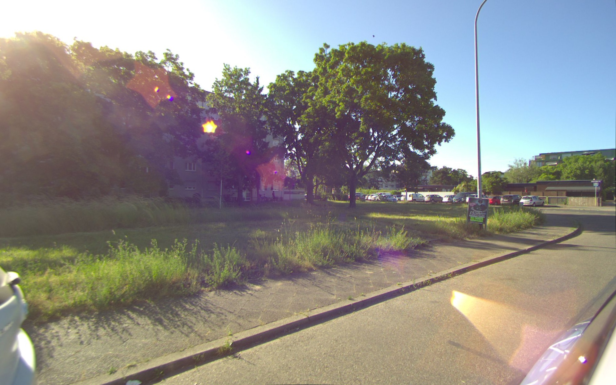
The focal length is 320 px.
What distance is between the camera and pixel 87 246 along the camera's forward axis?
24.3 ft

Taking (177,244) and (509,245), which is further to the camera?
(509,245)

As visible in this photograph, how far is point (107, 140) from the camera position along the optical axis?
23031 mm

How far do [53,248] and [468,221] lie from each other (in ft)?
40.4

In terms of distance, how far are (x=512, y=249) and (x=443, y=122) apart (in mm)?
17646

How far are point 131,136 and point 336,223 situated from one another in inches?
708

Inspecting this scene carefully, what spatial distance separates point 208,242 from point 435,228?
25.0 feet

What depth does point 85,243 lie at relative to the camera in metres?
7.69

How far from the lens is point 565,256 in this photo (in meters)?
7.59

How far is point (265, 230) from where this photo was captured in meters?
10.2

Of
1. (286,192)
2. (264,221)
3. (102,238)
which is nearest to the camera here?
(102,238)

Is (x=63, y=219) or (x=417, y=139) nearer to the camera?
(x=63, y=219)

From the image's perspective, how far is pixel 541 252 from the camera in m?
8.22

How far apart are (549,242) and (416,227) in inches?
162

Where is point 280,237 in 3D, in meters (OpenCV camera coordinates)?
(-0.64, 1.27, 8.65)

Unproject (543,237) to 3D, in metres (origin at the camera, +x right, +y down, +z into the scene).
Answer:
(8.14, 1.58, 10.84)

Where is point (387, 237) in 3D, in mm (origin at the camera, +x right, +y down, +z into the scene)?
(2272, 1283, 8706)

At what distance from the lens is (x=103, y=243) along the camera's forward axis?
7734 mm

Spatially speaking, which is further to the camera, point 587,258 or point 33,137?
point 33,137

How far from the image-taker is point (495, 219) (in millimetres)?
12931

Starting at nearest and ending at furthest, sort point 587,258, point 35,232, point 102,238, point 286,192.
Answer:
point 587,258, point 102,238, point 35,232, point 286,192

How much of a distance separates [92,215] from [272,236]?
6727 millimetres

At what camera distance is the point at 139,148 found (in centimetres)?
2530
